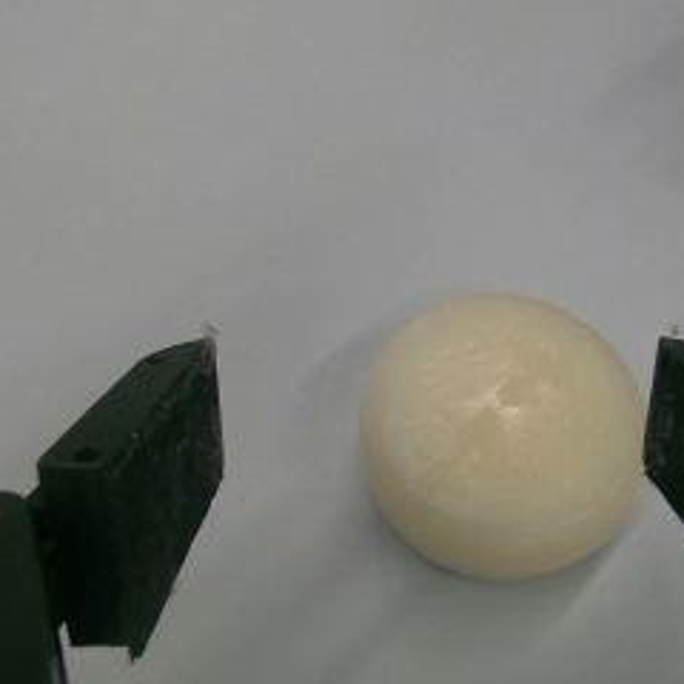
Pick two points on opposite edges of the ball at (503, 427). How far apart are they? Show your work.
Real size: about 6.6 cm
Endpoints: (503, 294), (503, 579)
Apparent size = 579 - 294 = 285 px
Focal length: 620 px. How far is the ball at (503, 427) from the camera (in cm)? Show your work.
Depth = focal length * real size / apparent size = 620 * 6.6 / 285 = 14.4 cm
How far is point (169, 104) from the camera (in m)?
0.247
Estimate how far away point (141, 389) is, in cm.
8.2
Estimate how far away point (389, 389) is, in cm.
14.3
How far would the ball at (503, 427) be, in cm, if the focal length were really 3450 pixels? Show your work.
Depth = focal length * real size / apparent size = 3450 * 6.6 / 285 = 79.9 cm
